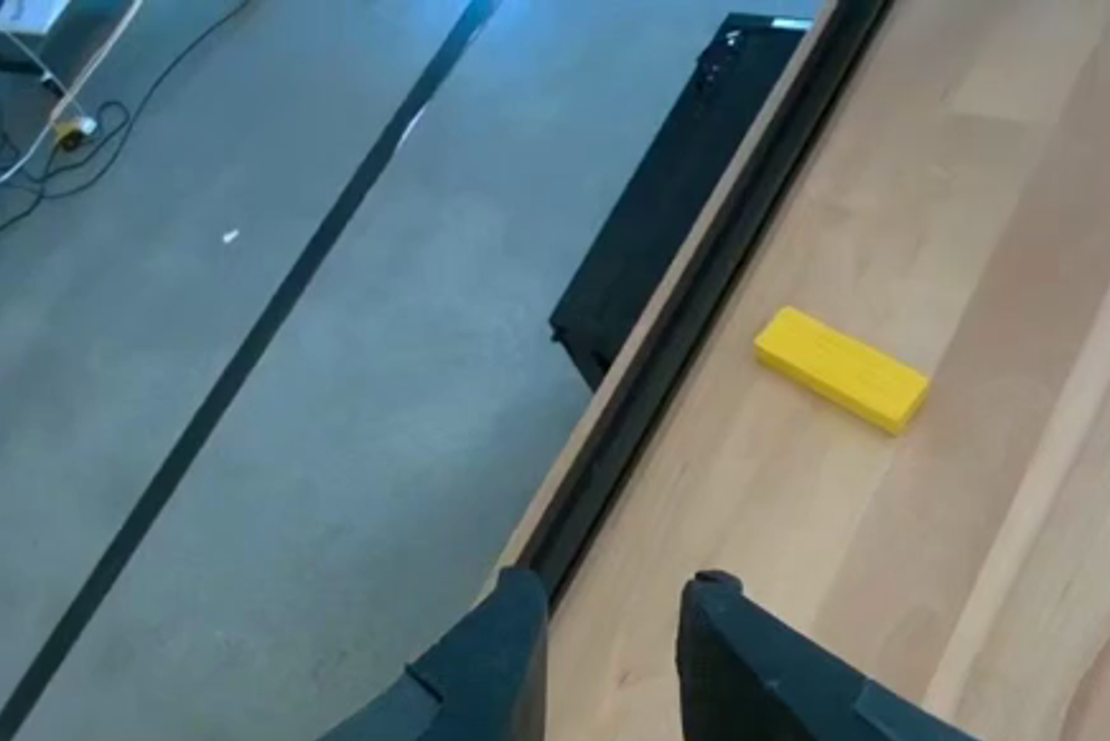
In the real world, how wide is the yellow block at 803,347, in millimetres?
~28 millimeters

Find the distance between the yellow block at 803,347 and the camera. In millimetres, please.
~364 millimeters

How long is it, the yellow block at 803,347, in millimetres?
~73 millimeters

